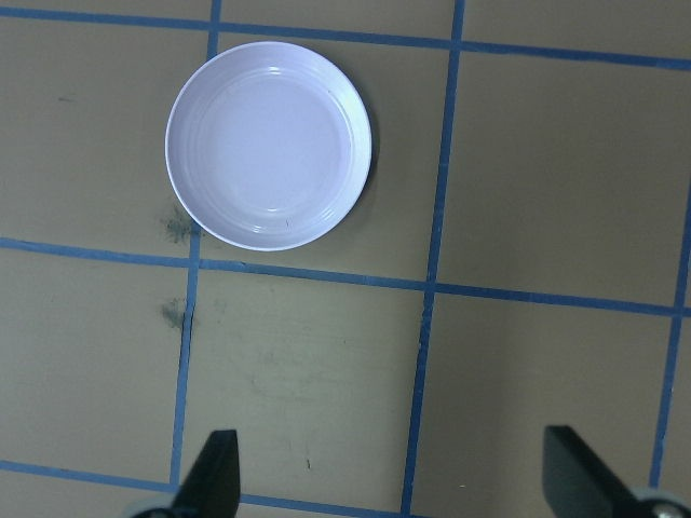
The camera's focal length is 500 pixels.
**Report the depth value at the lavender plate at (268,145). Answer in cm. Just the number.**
49.9

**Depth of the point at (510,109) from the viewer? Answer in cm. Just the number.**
48.7

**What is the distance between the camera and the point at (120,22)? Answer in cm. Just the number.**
50.7

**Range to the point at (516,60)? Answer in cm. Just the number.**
48.5

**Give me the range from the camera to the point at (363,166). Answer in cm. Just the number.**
47.6

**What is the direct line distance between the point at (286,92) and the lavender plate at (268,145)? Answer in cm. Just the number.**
5.5

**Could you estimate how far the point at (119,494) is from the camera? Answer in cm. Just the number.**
52.9

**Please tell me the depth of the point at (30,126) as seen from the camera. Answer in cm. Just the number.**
51.6

